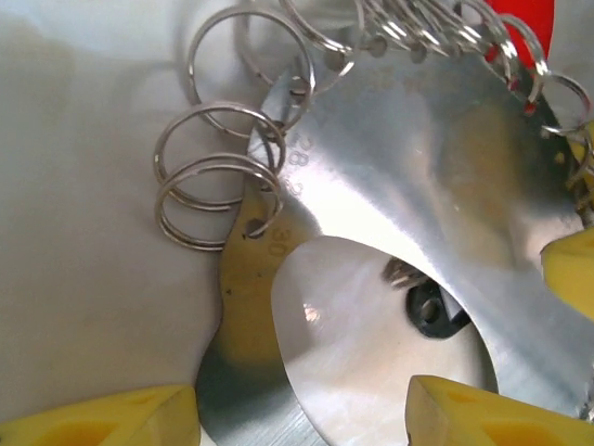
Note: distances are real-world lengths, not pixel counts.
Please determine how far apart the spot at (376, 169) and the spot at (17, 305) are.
72 millimetres
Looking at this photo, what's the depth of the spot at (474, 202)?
109 millimetres
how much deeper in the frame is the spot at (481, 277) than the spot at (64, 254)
47 millimetres
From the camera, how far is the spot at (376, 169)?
94 millimetres
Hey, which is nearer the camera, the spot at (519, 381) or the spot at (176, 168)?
the spot at (176, 168)
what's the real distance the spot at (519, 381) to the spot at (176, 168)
122 millimetres
